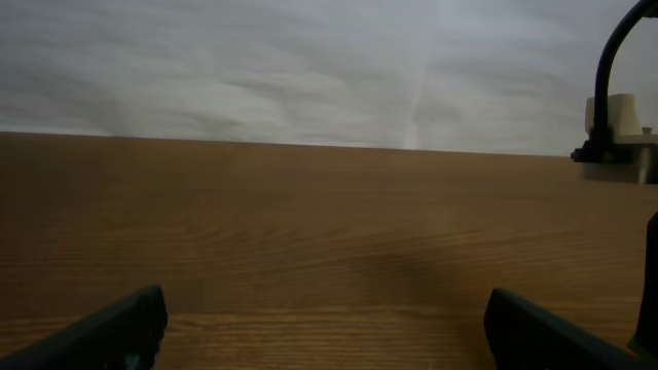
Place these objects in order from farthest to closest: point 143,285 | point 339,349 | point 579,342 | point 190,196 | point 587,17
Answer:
point 587,17 → point 190,196 → point 143,285 → point 339,349 → point 579,342

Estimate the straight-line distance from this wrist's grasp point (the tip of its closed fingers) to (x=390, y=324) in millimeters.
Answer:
233

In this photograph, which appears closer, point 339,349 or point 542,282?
point 339,349

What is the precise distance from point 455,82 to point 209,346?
57.6cm

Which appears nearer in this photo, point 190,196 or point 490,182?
point 190,196

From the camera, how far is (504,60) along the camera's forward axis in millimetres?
597

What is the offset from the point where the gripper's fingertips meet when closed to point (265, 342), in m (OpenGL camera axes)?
(-0.048, -0.095, -0.179)

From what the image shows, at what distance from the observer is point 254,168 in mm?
537

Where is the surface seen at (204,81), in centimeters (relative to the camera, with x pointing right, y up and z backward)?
(-20.1, 17.6, -56.1)

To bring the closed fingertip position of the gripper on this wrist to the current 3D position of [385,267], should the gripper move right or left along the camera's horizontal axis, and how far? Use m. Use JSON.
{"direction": "right", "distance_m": 0.068}

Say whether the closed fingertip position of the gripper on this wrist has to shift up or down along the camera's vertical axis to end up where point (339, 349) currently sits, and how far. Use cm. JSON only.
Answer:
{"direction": "down", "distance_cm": 10.1}

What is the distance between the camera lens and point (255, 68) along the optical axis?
0.560 metres

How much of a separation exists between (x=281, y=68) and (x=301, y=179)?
198 millimetres

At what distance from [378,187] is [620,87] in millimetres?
550

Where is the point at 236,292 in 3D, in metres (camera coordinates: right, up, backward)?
(-0.082, -0.102, -0.318)

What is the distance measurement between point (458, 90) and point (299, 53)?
0.986 ft

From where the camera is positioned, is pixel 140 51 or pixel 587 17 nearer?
pixel 140 51

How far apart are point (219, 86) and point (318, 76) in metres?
0.170

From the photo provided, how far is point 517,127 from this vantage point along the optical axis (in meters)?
0.673

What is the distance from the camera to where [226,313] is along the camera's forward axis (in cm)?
29.6

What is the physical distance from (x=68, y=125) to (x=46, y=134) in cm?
3.9

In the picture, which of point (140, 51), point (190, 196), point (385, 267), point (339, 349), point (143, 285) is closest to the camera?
point (339, 349)

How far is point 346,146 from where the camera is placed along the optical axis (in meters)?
0.651

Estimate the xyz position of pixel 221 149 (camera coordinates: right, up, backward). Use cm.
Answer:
(-17.9, 6.4, -58.6)

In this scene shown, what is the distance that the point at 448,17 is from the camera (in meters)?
0.551

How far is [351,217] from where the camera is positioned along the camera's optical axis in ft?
1.457

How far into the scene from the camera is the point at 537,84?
62.9 centimetres
